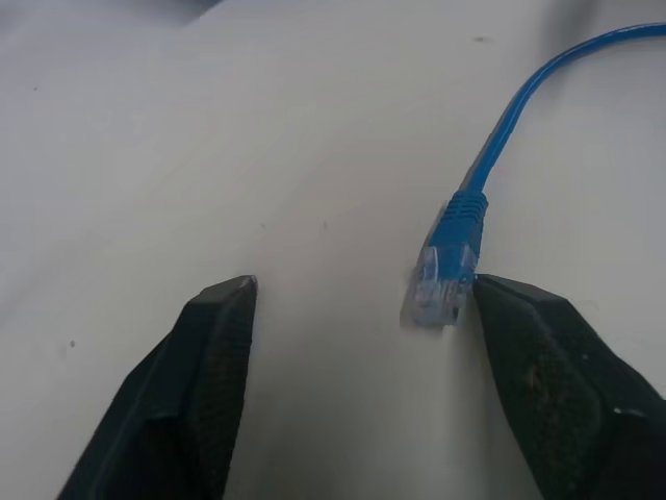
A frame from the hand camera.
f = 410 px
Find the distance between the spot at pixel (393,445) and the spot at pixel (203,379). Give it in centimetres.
Approximately 4.2cm.

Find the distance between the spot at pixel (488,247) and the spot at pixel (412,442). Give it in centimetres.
Approximately 5.1cm.

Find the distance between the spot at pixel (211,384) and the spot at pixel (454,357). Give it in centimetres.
Approximately 5.4cm.

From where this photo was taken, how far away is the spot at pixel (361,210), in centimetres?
11.3cm.

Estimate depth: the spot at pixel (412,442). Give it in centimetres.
Approximately 8.3cm.

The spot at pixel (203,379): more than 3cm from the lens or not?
yep

